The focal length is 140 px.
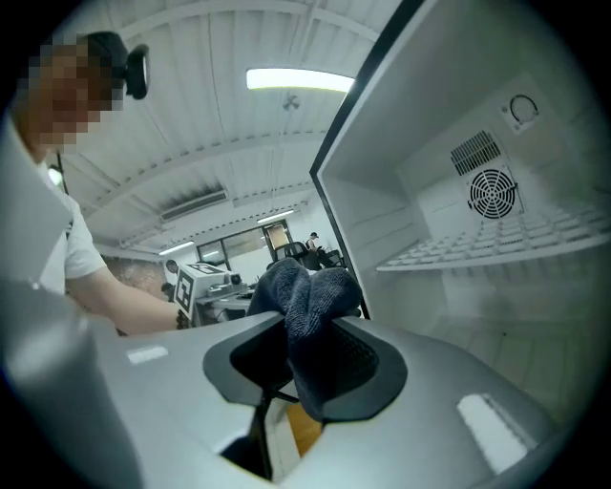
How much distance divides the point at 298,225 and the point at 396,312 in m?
4.235

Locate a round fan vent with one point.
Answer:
(492, 194)

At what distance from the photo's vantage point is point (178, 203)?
2.343 metres

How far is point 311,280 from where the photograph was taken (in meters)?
0.106

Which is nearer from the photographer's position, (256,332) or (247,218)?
(256,332)

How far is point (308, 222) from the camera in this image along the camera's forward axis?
435.0 centimetres

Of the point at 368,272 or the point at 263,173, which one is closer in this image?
the point at 368,272

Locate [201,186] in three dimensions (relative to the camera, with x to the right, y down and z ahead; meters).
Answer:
(-2.009, -1.049, 2.288)

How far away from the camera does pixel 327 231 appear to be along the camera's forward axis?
394.6 cm

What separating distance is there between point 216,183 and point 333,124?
9.996ft

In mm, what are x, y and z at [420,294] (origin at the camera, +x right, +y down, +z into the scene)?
(247, 116, 258)

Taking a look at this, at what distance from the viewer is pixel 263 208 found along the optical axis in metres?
4.061

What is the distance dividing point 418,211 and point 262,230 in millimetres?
4406

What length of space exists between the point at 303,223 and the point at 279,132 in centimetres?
273.6

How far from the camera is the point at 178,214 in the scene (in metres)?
2.242

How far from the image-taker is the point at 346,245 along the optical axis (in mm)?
243

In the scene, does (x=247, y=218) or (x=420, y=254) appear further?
(x=247, y=218)

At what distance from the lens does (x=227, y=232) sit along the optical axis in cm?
404.0
